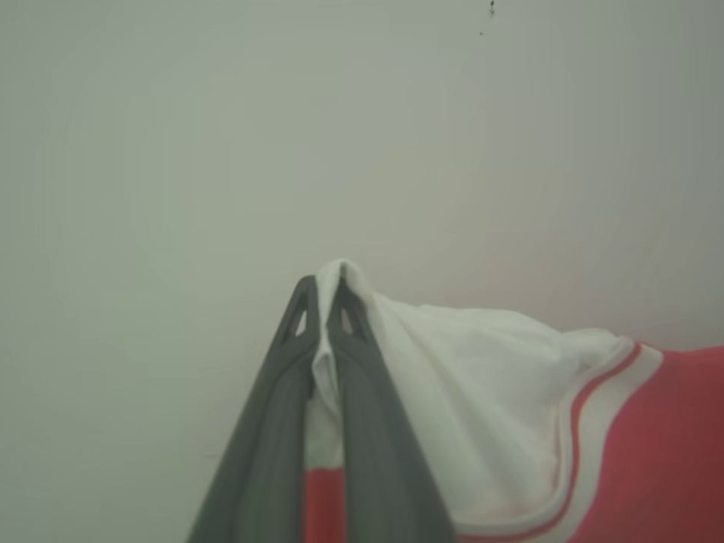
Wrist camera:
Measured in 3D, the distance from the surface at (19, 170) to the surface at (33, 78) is 0.060 m.
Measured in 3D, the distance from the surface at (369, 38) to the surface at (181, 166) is 0.155 m.
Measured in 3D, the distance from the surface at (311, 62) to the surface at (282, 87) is 0.027 m.
